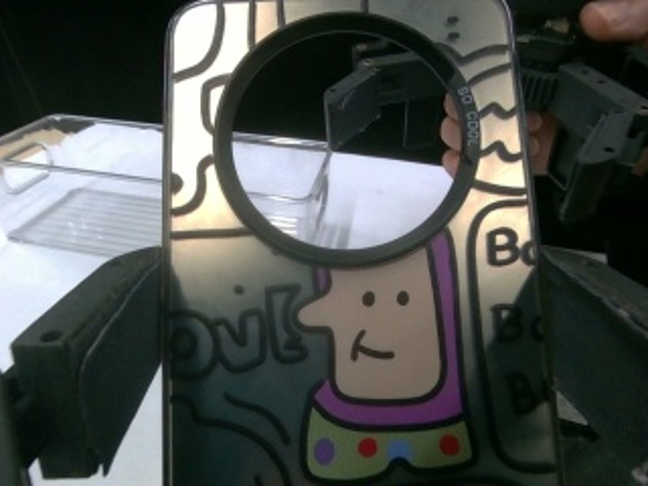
* **pixel (53,47) distance to camera:** 1.092 meters
* **pixel (491,298) camera depth:** 0.079 meters
* **camera range to the phone case located at (361,304):** 0.077 meters
